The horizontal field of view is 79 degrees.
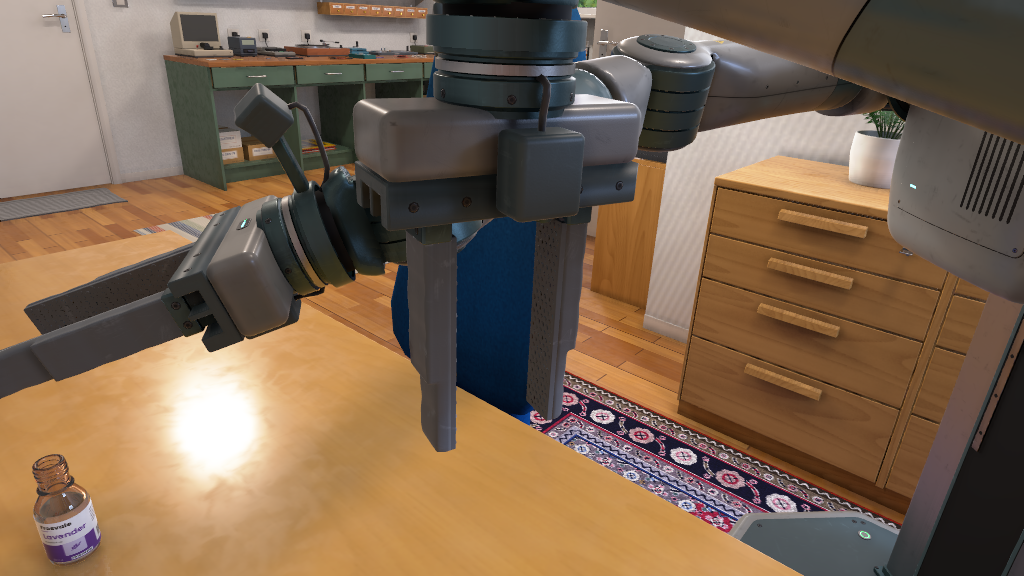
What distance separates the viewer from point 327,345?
29.15 inches

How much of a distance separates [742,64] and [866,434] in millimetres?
1264

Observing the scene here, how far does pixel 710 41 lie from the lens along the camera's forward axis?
640mm

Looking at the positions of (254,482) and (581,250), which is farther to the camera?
(254,482)

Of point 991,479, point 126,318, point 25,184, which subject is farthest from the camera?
point 25,184

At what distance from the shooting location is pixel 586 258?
10.398 ft

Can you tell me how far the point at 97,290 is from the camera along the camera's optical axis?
41.7 cm

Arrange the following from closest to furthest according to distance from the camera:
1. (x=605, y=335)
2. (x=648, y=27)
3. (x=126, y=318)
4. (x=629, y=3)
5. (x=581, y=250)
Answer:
(x=629, y=3) → (x=581, y=250) → (x=126, y=318) → (x=605, y=335) → (x=648, y=27)

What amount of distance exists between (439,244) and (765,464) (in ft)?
5.522

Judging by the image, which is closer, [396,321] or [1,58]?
[396,321]

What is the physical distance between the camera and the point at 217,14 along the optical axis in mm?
4285

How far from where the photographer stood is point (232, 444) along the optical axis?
56.5 cm

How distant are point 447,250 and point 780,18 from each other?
0.163 m

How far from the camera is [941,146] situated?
671mm

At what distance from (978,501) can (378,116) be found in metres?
0.992

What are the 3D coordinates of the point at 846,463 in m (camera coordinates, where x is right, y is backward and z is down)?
(0.864, -1.595, 0.453)

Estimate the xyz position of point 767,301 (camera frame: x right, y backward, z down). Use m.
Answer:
(0.668, -1.614, 0.035)

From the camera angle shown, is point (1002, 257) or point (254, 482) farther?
point (1002, 257)

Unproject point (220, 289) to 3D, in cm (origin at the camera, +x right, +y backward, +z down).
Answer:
(-15.8, -33.5, 0.1)

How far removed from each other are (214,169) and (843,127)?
3709mm

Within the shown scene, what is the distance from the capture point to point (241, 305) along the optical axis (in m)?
0.341

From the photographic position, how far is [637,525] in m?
0.494

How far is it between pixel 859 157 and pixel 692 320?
1.953 feet
